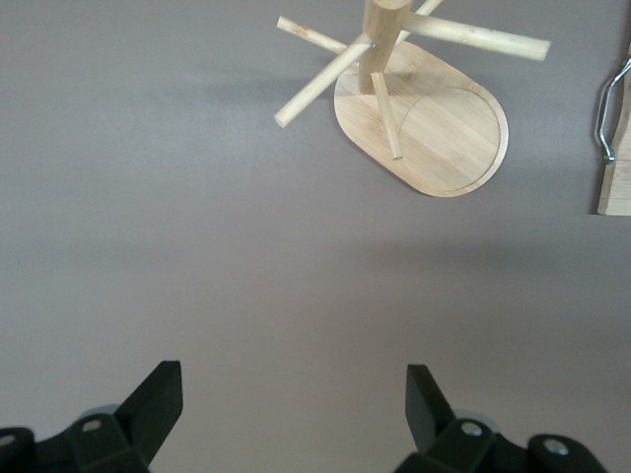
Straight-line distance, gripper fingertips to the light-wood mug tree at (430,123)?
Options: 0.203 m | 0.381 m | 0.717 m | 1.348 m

0.381 m

